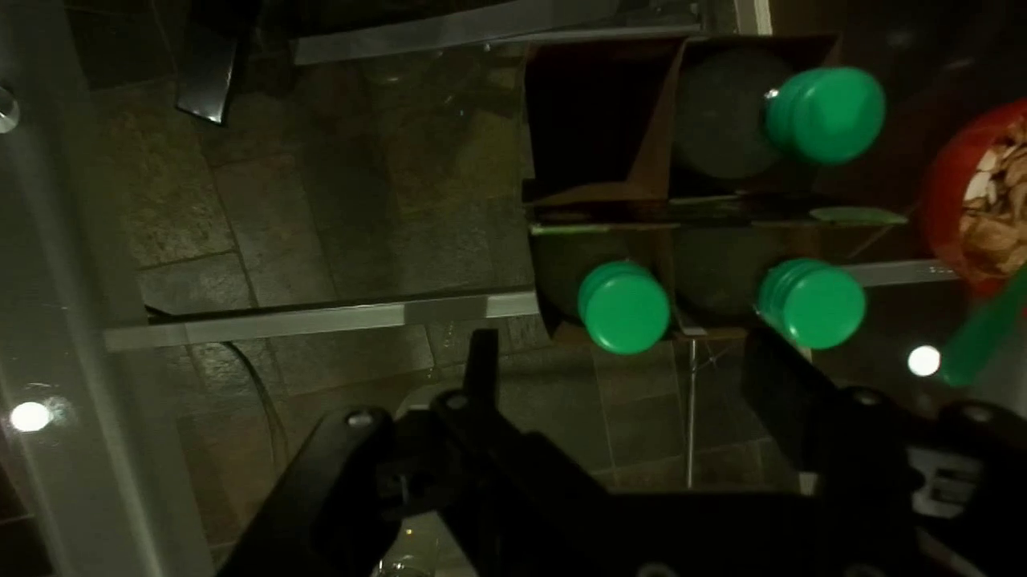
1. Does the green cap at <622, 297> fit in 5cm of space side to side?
yep
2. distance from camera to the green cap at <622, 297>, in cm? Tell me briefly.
The estimated depth of the green cap at <622, 297> from the camera is 17.0cm.
